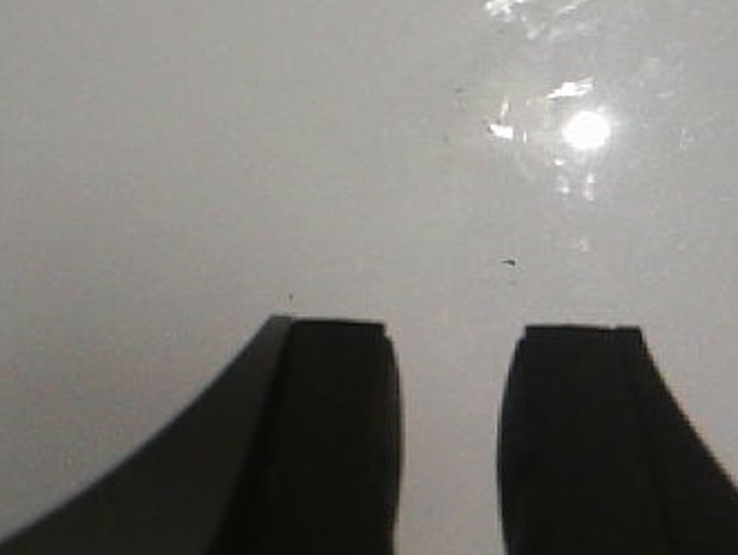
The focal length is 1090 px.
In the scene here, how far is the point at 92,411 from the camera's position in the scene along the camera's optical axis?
0.370 meters

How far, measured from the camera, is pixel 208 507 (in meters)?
0.082

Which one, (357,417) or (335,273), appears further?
(335,273)

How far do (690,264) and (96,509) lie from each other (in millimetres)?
287

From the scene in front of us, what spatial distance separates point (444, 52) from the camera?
0.396 m

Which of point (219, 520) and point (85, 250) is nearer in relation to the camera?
point (219, 520)

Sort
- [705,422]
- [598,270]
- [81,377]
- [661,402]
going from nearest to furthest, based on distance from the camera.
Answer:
[661,402]
[705,422]
[598,270]
[81,377]

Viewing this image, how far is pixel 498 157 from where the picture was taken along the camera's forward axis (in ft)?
1.226

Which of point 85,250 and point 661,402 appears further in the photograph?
point 85,250

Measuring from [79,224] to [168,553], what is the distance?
339mm

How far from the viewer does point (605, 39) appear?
383 millimetres

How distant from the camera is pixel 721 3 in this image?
0.378 metres

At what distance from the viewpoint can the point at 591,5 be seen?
39.0cm

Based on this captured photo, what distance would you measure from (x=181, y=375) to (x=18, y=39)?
0.552ft

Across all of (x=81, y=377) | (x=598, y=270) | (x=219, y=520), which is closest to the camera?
(x=219, y=520)

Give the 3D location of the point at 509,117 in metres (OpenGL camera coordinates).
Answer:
(0.049, 0.056, -0.379)

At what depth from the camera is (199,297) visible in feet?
1.241

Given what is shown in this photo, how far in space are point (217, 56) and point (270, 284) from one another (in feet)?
0.331

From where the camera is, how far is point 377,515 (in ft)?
0.287

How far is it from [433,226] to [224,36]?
0.121 metres

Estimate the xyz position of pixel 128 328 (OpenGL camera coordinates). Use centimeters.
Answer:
(-8.0, -1.6, -37.9)

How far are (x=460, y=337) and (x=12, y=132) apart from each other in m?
0.195

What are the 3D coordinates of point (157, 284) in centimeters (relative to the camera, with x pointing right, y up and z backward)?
(-7.2, -0.2, -38.4)
